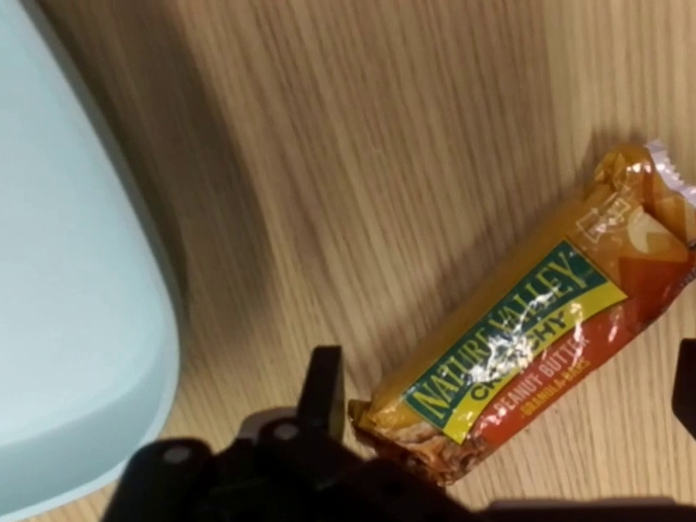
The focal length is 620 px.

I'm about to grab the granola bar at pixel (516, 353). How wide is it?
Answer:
around 4.1 cm
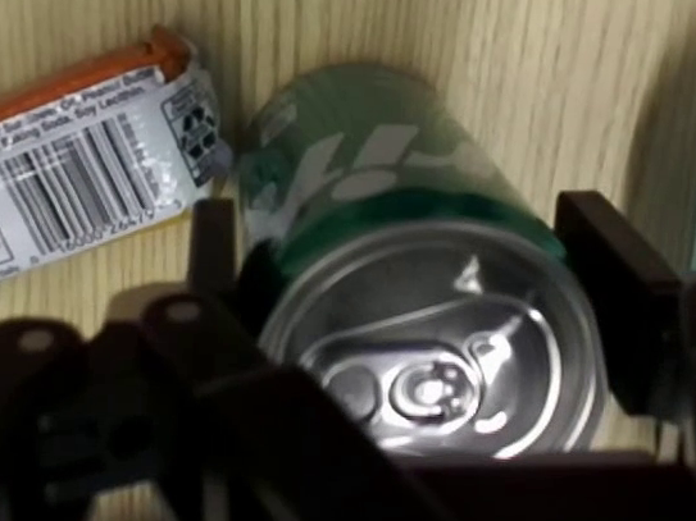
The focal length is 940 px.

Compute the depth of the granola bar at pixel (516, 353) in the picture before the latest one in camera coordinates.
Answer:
around 17.6 cm
